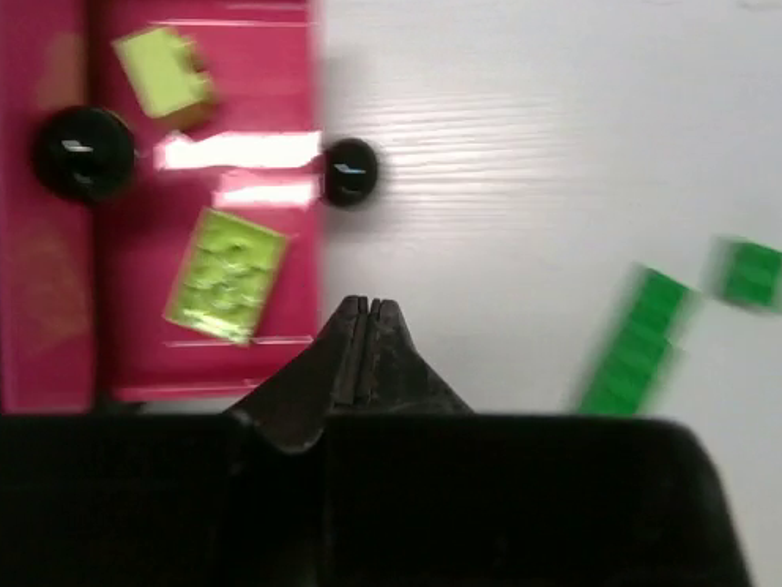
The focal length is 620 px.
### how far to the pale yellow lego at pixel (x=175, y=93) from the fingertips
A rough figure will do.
About 14 centimeters straight-line.

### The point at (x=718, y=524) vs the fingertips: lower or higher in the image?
In the image, the point at (x=718, y=524) appears lower than the fingertips.

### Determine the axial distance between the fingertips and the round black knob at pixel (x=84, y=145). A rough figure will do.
Roughly 5 centimeters.

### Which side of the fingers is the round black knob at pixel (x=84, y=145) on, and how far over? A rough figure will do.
I'd say 8 centimeters to the left.

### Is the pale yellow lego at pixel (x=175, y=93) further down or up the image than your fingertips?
The pale yellow lego at pixel (x=175, y=93) is further up in the image.

